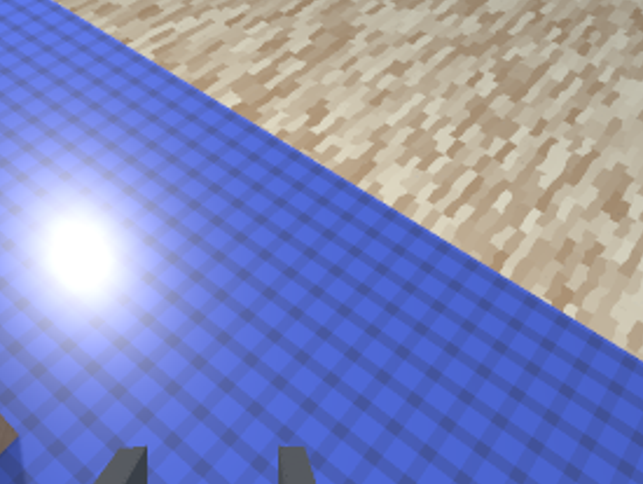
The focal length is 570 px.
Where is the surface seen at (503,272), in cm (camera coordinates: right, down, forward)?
(33.0, 6.2, 110.2)

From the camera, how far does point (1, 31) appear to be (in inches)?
13.13

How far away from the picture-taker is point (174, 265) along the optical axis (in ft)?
0.814

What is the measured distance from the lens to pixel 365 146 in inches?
49.81

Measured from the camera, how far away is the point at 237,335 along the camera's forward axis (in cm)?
23.1

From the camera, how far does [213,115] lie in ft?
1.025

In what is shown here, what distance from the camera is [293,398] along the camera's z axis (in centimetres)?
21.8

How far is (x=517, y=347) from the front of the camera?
0.249 metres

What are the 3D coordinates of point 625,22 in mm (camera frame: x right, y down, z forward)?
(807, -585, 1710)

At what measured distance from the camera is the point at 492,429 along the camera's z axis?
0.224 metres

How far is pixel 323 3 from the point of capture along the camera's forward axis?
1592 mm
